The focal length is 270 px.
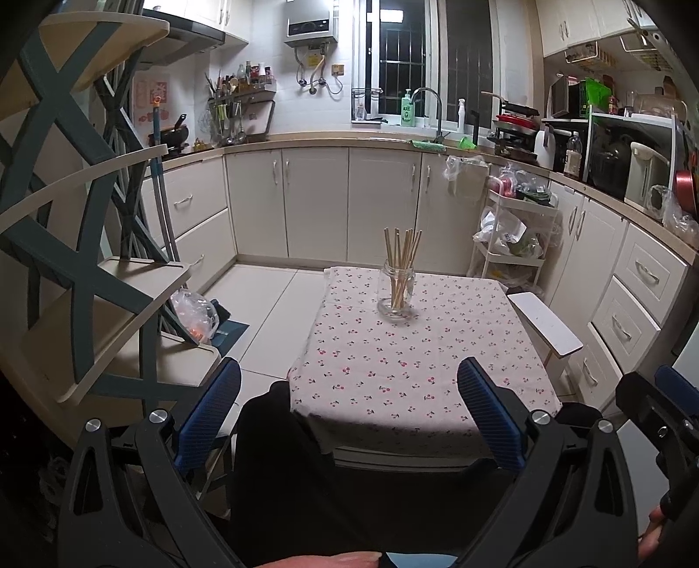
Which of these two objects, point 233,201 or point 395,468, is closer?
point 395,468

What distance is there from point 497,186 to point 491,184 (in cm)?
6.2

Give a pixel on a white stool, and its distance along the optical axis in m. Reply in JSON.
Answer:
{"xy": [547, 323], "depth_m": 0.846}

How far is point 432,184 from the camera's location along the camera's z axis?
1.291m

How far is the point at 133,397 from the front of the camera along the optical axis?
217 millimetres

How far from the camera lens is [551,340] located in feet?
2.504

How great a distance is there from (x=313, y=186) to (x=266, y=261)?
2.031 ft

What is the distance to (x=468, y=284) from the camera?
0.760 metres

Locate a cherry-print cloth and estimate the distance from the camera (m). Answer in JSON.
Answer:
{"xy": [419, 362], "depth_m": 0.512}

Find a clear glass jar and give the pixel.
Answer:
[396, 292]

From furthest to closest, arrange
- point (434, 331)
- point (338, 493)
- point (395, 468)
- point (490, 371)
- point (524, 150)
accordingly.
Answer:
point (524, 150) > point (395, 468) > point (434, 331) > point (490, 371) > point (338, 493)

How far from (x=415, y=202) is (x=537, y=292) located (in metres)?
0.847

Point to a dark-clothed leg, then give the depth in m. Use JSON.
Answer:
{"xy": [279, 459], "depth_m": 0.337}

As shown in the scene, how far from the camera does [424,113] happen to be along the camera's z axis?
65.09 inches

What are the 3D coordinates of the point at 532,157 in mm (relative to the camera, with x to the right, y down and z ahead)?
(1029, -706, 1123)

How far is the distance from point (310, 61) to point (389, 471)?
229.8 centimetres

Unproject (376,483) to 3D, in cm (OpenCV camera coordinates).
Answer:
(8.4, 57.4, 62.3)

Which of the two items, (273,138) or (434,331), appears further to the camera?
(273,138)

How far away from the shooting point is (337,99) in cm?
159.2

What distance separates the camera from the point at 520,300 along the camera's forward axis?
0.978 meters

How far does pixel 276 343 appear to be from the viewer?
3.794ft
